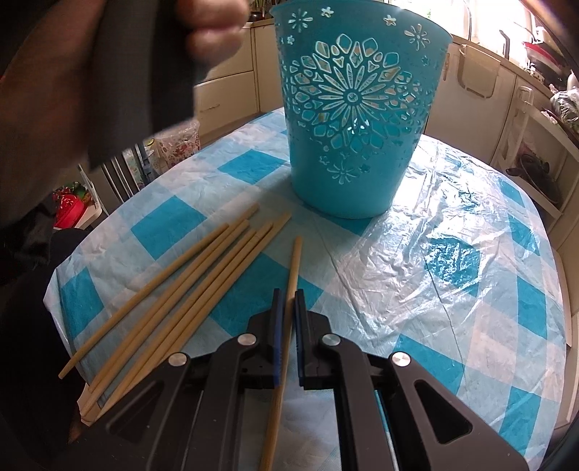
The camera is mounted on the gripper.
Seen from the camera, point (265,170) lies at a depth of 219mm.
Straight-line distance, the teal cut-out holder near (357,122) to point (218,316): 137mm.
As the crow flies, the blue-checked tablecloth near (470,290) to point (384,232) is 87mm.
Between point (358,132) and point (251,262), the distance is 106mm.
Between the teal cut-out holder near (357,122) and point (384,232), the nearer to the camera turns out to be the teal cut-out holder near (357,122).
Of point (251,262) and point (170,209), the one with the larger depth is point (170,209).
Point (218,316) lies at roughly 120mm from the camera.
